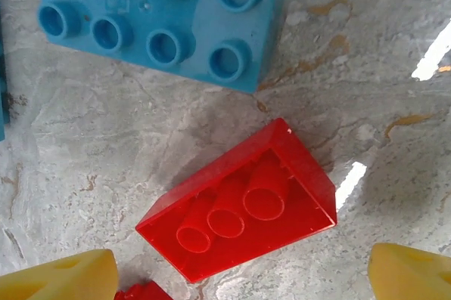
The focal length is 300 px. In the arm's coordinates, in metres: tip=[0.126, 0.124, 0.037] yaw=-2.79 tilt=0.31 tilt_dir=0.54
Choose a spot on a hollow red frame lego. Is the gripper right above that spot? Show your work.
Hollow red frame lego: at (262, 197)
Going straight down, the gripper lands at: (249, 241)
Error right in the image ≈ 0.005 m
Error up in the image ≈ 0.022 m
Image right, in the arm's axes = (cos(yaw), sin(yaw)) = (cos(-2.79), sin(-2.79)) = (-0.939, -0.344)
Image up, in the arm's axes = (-sin(yaw), cos(yaw)) = (0.344, -0.939)
Move = error right × image right + error up × image up = 0.005 × (-0.939, -0.344) + 0.022 × (0.344, -0.939) = (0.003, -0.022) m
New position = tip + move = (0.126, 0.124) + (0.003, -0.022) = (0.129, 0.102) m
Distance to move = √(0.003² + (-0.022)²) = 0.022 m
Lined up (within 0.02 m)? 0.022 ≥ 0.02, so no
